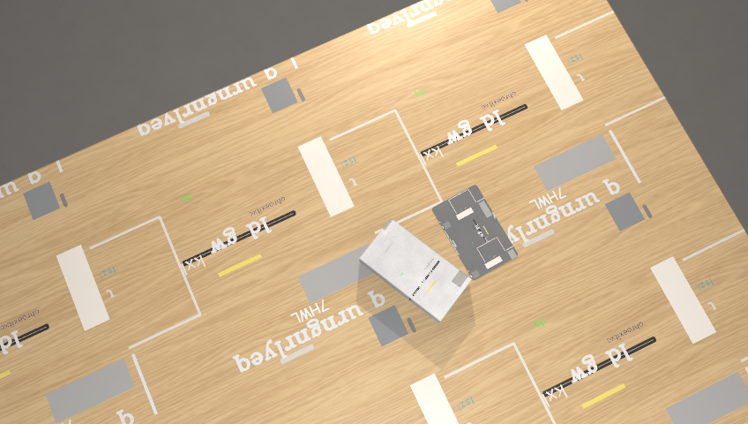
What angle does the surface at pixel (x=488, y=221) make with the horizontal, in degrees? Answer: 0 deg
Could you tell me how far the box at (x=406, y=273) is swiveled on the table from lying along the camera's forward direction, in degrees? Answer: 50 deg
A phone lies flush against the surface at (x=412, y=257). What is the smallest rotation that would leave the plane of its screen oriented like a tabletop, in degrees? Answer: 0 deg
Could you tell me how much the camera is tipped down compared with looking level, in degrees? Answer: 78 deg
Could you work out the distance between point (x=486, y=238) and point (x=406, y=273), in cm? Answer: 10 cm
